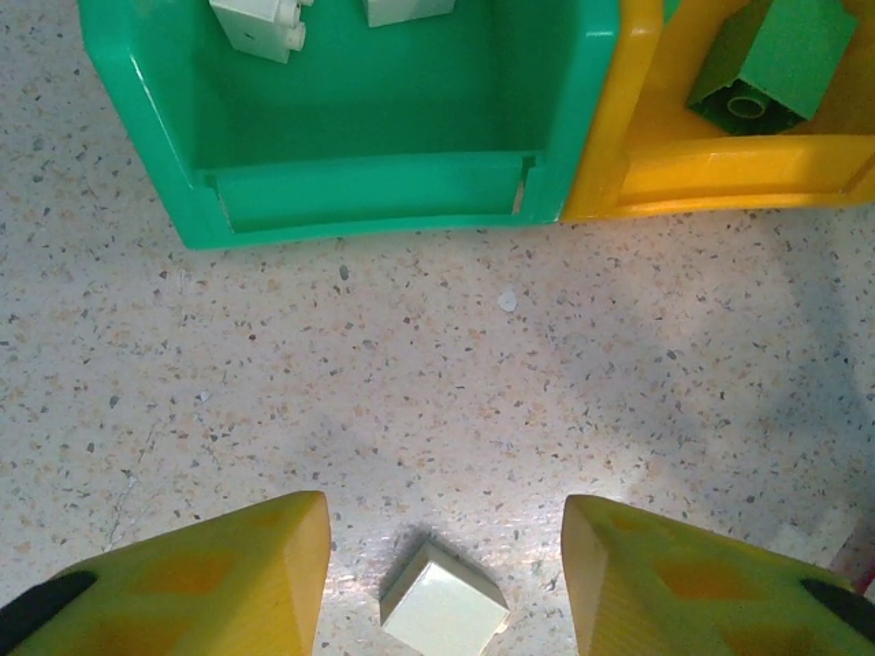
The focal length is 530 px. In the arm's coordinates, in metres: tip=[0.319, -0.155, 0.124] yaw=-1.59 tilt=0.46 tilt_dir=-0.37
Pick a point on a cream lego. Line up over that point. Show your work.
Cream lego: at (440, 607)
Spot straight below the gripper: (397, 405)
Gap right in the picture ≈ 0.015 m
Gap up in the picture ≈ -0.074 m
Picture right, in the arm's axes = (cos(yaw), sin(yaw)) = (cos(-1.59), sin(-1.59)) = (-0.019, -1.000)
Picture up, in the arm's axes = (-sin(yaw), cos(yaw)) = (1.000, -0.019)
Move = gap right × picture right + gap up × picture up = 0.015 × (-0.019, -1.000) + (-0.074) × (1.000, -0.019) = (-0.074, -0.014) m
Goal = tip + move = (0.319, -0.155) + (-0.074, -0.014) = (0.245, -0.169) m
Length of the move = √((-0.074)² + (-0.014)²) = 0.075 m
Lined up before moving (within 0.02 m)? 0.075 ≥ 0.02, so no
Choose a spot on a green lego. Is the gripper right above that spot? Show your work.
Green lego: at (773, 62)
Spot straight below the gripper: (397, 405)
Gap right in the picture ≈ 0.125 m
Gap up in the picture ≈ 0.120 m
Picture right, in the arm's axes = (cos(yaw), sin(yaw)) = (cos(-1.59), sin(-1.59)) = (-0.019, -1.000)
Picture up, in the arm's axes = (-sin(yaw), cos(yaw)) = (1.000, -0.019)
Move = gap right × picture right + gap up × picture up = 0.125 × (-0.019, -1.000) + 0.120 × (1.000, -0.019) = (0.118, -0.127) m
Goal = tip + move = (0.319, -0.155) + (0.118, -0.127) = (0.437, -0.282) m
Length of the move = √(0.118² + (-0.127)²) = 0.173 m
Lined up (within 0.02 m)? 0.173 ≥ 0.02, so no
